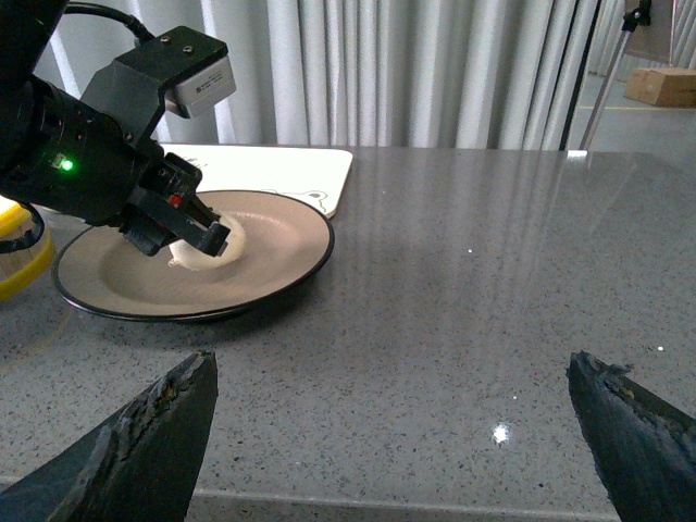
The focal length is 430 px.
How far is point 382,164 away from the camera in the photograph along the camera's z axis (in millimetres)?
707

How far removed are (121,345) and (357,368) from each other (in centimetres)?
18.0

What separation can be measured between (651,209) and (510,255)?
24.9 centimetres

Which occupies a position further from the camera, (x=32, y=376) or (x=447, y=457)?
(x=32, y=376)

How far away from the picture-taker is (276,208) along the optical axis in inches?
17.47

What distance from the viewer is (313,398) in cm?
28.0

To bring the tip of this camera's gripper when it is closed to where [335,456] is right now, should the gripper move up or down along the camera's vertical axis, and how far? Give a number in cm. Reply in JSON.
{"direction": "down", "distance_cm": 8.5}

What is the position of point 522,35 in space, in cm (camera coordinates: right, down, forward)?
(28.1, -37.3, 69.2)

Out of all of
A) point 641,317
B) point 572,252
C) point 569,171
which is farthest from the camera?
point 569,171

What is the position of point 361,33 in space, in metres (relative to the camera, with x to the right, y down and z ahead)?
(0.021, -0.375, 0.691)

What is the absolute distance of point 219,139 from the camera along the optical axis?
821 millimetres

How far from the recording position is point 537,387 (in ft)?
0.943

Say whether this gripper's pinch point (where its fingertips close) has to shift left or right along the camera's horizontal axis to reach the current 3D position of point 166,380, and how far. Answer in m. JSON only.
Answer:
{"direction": "left", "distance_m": 0.043}

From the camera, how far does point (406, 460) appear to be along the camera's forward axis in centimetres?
24.0

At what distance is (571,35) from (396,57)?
27.7 cm

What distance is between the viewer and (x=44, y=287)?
39.3cm

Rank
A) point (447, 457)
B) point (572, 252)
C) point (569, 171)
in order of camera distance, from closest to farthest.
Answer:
point (447, 457), point (572, 252), point (569, 171)

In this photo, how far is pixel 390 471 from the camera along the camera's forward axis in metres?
0.235

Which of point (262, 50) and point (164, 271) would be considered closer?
point (164, 271)

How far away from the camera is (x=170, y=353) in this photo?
1.039 ft

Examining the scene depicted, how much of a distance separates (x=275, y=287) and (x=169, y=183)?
9.9 cm

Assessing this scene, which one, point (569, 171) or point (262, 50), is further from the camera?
point (262, 50)

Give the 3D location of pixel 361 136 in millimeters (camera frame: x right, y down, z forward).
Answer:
(24, -238, 794)

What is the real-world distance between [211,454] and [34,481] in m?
0.201

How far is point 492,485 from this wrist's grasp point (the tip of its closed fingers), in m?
0.171

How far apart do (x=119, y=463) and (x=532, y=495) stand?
0.222 meters

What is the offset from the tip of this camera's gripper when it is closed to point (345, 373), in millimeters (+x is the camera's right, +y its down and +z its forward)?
(-10, 52, 199)
